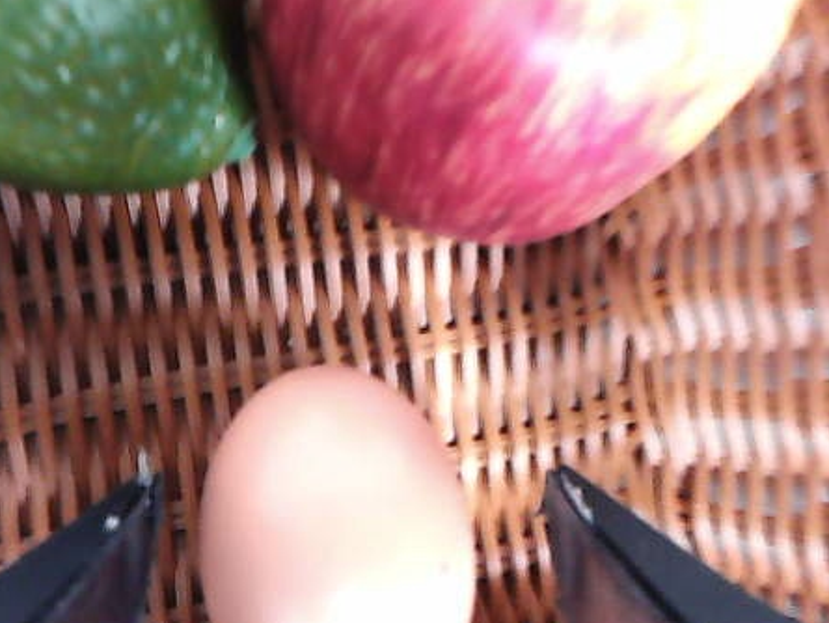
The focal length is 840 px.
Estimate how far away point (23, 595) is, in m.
0.089
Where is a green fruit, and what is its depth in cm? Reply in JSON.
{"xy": [28, 2], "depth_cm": 10.3}
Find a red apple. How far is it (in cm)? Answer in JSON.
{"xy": [513, 27], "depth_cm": 9.2}
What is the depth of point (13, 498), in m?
0.151
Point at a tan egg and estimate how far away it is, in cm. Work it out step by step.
Position in the image: (334, 517)
Opposite edges: (200, 553), (474, 553)
Apparent size = 474 − 200 = 274 px
Physical size ≈ 4.2 cm
Depth = focal length × physical size ÷ apparent size = 840 × 4.2 ÷ 274 = 12.9 cm
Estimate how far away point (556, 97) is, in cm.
9.6
